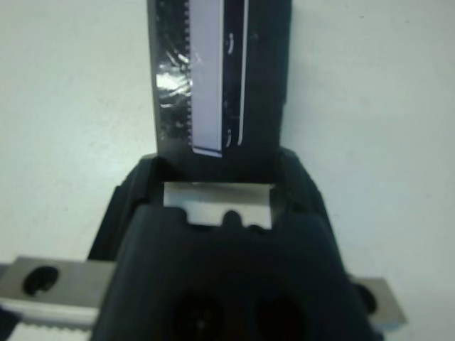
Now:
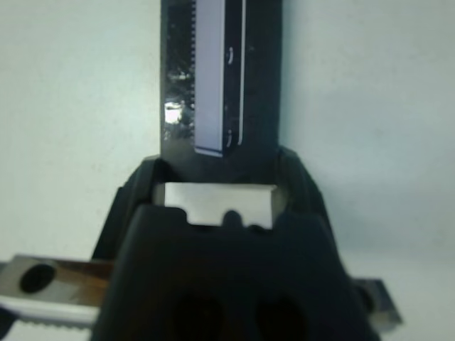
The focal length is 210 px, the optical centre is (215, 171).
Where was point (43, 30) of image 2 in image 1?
out of view
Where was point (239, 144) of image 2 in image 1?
moved
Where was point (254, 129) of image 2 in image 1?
moved
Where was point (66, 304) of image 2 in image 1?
on the gripper
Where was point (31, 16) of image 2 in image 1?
out of view
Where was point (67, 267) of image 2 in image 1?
on the gripper
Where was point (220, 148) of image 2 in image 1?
moved
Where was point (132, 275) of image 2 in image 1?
on the gripper
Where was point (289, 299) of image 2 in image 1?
on the gripper
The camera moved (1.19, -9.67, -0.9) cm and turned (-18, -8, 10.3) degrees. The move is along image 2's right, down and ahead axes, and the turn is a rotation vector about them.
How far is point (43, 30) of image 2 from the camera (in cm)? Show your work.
Match in image 1: out of view, so can't triangulate
Depth by eye ≈ 15.5 cm
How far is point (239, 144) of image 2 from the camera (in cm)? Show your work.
Match in image 1: it moved, so can't triangulate
Depth by eye ≈ 10.2 cm
